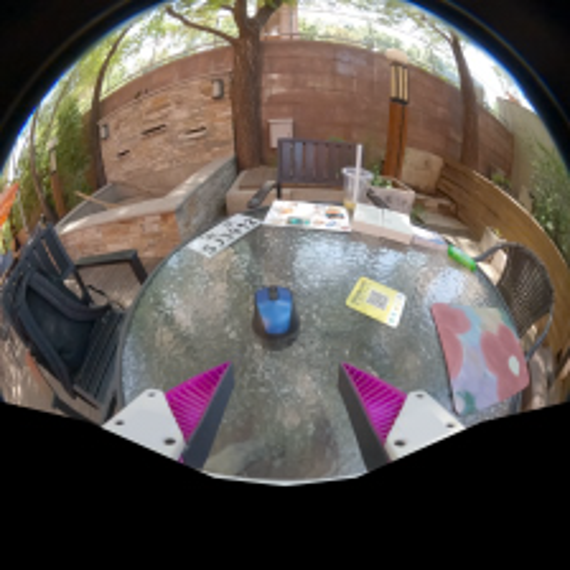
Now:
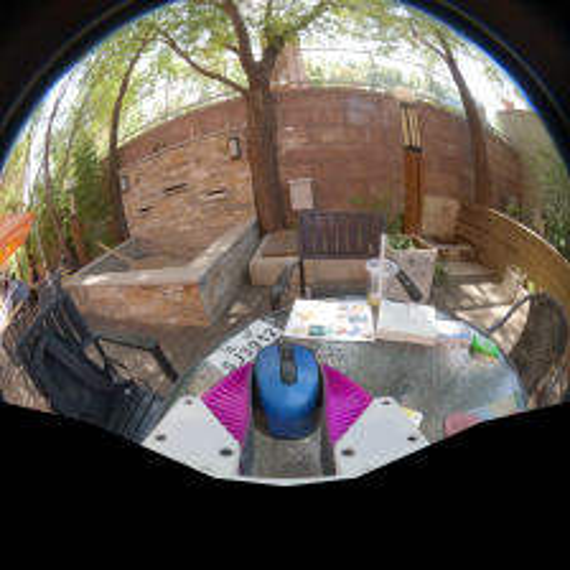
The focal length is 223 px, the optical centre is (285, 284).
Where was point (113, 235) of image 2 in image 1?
[90, 183]
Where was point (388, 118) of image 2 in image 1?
[377, 73]
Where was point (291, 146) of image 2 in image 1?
[275, 90]
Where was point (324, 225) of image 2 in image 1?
[303, 151]
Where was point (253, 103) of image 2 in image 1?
[240, 50]
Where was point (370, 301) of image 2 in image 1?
[346, 206]
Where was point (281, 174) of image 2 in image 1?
[262, 114]
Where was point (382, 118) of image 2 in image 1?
[372, 73]
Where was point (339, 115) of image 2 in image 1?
[328, 65]
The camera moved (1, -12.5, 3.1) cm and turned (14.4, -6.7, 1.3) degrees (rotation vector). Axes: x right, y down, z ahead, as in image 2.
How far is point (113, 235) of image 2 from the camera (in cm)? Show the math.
Match in image 1: (90, 183)
Lens distortion: too large to triangulate
Depth ≈ 315.8 cm
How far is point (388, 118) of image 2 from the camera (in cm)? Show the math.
Match in image 1: (377, 73)
Lens distortion: too large to triangulate
Depth ≈ 233.5 cm
